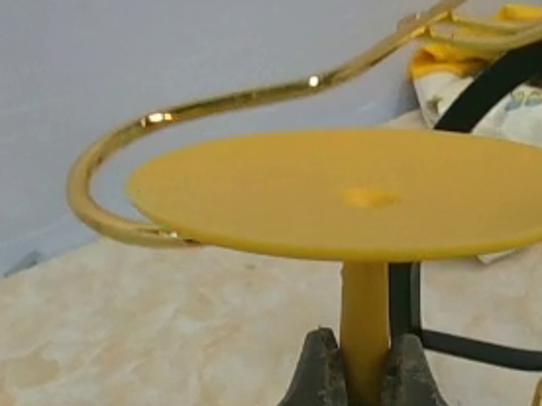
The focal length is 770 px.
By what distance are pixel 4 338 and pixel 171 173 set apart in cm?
35.5

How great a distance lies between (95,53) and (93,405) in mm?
216

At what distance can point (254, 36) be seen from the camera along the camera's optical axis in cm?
56.0

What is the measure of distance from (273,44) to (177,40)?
80 mm

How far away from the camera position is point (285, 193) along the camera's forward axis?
0.405 feet

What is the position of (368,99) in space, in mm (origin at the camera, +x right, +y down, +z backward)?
(84, -88, -657)

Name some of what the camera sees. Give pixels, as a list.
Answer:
- yellow wine glass (368,193)

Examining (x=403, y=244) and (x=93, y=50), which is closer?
(x=403, y=244)

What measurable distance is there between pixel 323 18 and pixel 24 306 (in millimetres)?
298

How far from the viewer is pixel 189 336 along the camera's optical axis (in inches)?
17.68

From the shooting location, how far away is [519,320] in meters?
0.45

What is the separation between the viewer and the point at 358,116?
0.65m

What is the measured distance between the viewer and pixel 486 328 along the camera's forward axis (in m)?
0.45

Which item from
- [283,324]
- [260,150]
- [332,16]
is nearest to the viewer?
[260,150]

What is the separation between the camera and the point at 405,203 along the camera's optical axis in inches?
4.64

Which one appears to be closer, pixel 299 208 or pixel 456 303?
pixel 299 208

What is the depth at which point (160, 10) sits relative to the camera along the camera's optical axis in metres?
0.51

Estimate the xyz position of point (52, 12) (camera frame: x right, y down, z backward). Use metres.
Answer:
(-0.124, -0.109, -0.469)
